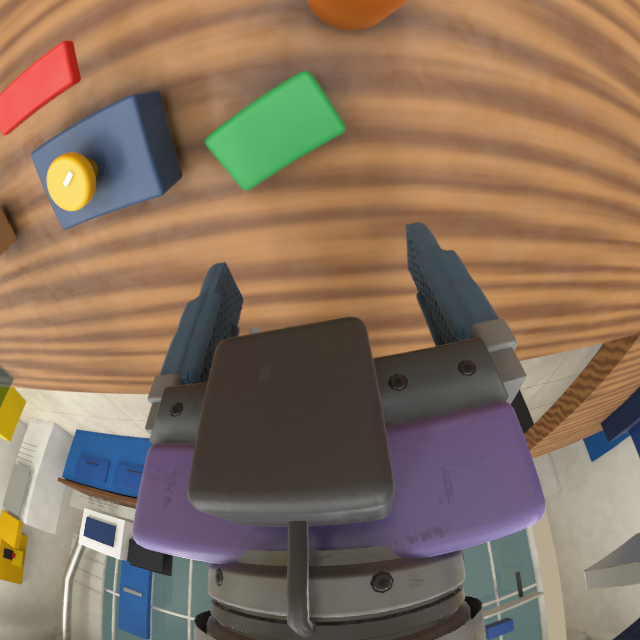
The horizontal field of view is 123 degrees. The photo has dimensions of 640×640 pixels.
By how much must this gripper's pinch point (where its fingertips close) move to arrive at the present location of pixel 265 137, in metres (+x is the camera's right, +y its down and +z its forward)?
(-0.041, -0.109, 0.039)

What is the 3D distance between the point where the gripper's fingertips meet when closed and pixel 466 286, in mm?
80

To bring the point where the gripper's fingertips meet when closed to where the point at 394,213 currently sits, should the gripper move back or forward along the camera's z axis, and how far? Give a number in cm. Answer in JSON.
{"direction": "forward", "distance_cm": 13.2}

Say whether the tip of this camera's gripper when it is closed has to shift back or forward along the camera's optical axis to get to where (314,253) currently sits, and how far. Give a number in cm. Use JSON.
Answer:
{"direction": "forward", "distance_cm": 16.4}

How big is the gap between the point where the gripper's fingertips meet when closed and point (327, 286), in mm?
198

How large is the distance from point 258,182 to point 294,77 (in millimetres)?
91

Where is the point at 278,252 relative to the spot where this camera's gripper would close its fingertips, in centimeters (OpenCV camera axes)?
(-4.4, -4.3, 16.1)

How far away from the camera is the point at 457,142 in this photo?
22.9 cm

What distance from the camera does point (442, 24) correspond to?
0.147 m

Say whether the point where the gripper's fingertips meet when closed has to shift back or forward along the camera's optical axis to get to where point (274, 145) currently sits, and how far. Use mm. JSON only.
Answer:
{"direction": "forward", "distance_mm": 45}

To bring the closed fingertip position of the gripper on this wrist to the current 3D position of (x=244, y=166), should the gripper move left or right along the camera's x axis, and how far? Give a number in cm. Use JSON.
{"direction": "left", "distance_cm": 5.9}

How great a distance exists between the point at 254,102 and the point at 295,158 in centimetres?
5.6

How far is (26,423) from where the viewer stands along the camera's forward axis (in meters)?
3.069

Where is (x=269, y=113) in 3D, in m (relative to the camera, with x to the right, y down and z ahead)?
(-0.037, -0.153, 0.181)

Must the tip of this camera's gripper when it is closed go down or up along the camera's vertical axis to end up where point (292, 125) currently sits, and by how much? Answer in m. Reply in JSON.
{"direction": "up", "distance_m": 0.115}

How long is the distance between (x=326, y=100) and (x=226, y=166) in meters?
0.094

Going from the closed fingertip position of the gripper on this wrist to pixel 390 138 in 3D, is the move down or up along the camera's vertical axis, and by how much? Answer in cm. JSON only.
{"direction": "up", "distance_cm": 13.5}

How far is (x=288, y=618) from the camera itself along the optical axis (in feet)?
0.091

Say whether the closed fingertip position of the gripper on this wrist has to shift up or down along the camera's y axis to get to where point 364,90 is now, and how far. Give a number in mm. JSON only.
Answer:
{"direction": "up", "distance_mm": 165}

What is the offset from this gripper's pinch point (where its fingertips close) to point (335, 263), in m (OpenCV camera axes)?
(0.018, -0.033, 0.175)
